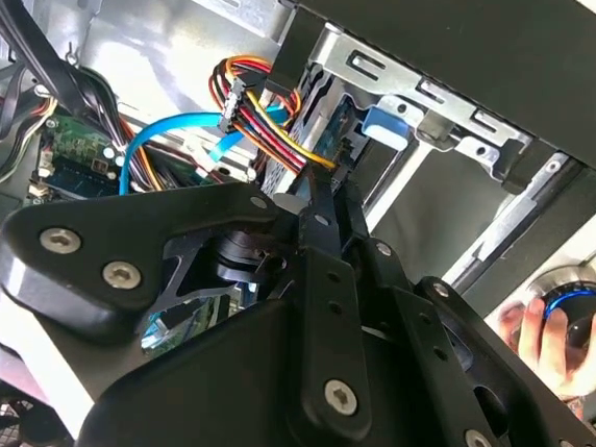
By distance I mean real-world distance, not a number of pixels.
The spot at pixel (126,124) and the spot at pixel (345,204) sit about 164 millimeters from each other.
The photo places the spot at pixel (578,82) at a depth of 125 millimeters.
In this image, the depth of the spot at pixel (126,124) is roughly 244 millimeters.
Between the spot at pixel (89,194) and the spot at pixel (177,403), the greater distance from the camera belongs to the spot at pixel (89,194).
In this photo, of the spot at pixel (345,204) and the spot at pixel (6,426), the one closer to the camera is the spot at pixel (345,204).
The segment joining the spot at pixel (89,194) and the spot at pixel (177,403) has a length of 271 millimeters.
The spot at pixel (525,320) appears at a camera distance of 394 millimeters.
